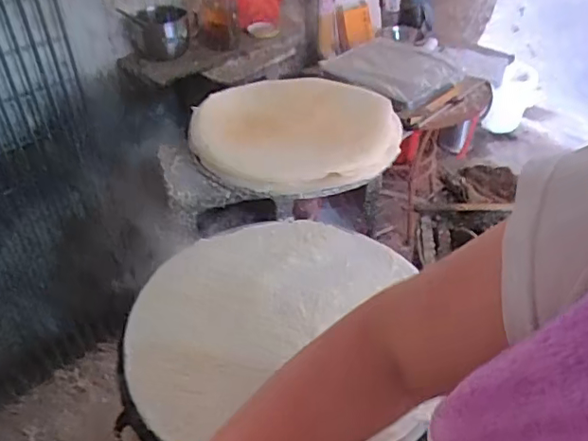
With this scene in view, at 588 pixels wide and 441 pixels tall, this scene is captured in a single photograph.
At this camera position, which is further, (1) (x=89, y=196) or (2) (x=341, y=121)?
(1) (x=89, y=196)

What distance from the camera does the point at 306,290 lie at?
2.321 feet

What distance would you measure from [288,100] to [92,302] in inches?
41.68

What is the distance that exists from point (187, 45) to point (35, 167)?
54.7 cm

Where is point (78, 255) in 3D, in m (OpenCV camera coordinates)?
(-0.686, 0.113, 1.780)

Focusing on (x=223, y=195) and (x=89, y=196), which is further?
(x=89, y=196)

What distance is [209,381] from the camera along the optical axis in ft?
1.989

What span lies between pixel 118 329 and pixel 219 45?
0.993 metres

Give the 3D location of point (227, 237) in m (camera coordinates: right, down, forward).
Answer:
(-0.093, 0.023, 0.782)

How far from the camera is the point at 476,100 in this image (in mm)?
2063

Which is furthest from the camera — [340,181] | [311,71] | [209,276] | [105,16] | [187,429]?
[311,71]

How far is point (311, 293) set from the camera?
70.4 centimetres

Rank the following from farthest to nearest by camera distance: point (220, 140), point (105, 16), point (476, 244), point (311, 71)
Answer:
point (311, 71)
point (105, 16)
point (220, 140)
point (476, 244)

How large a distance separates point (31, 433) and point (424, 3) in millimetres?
2205

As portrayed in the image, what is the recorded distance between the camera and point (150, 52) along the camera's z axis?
165.3cm

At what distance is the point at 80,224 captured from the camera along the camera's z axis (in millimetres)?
1739

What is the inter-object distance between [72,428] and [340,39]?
5.346ft

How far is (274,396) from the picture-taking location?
1.240 feet

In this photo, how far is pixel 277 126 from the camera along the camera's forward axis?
1158mm

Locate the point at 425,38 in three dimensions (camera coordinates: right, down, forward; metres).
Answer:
(0.574, -0.795, 2.442)

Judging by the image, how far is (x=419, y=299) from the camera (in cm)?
36.1

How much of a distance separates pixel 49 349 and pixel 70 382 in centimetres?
13.5

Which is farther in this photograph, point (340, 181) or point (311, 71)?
point (311, 71)
